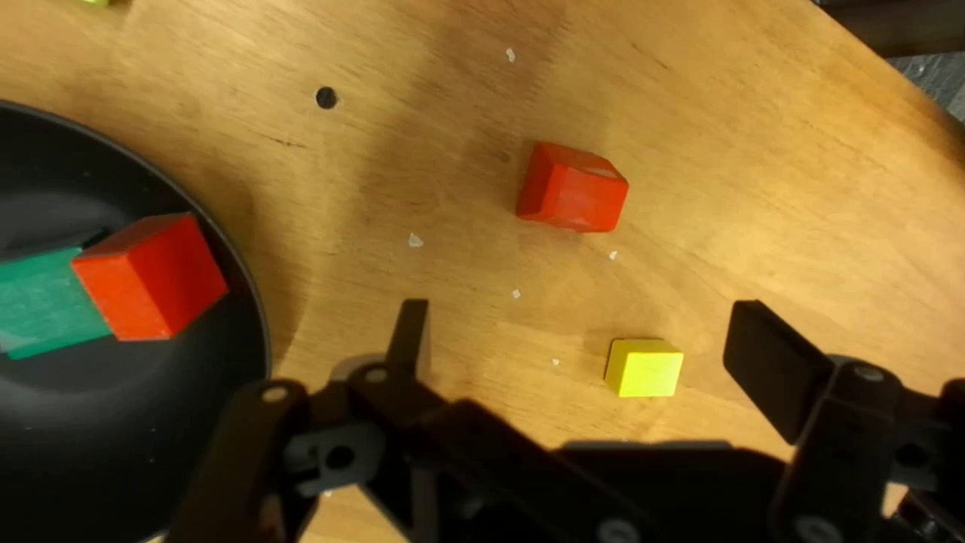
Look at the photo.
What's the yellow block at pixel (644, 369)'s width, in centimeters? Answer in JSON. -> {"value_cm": 4.3}
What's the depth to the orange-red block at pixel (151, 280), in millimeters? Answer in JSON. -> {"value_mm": 205}
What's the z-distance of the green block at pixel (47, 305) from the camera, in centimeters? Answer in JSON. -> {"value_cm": 21.0}
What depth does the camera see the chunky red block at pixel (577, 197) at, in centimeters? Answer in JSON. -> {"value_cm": 25.4}
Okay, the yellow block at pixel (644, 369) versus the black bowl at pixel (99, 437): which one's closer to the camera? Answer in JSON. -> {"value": "black bowl"}
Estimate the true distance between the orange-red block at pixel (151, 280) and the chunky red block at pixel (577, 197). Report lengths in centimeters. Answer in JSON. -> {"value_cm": 17.7}
